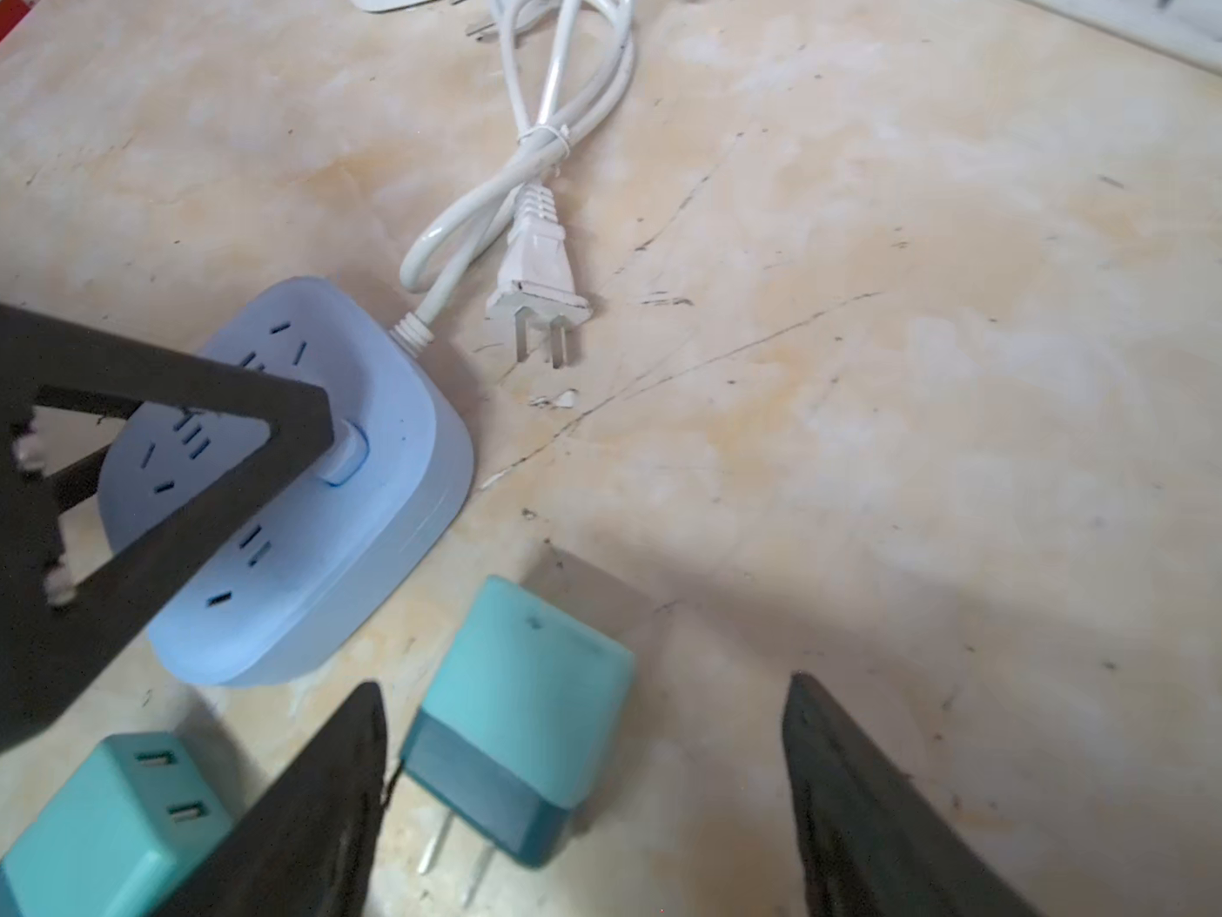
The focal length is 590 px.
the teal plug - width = 4.2 cm
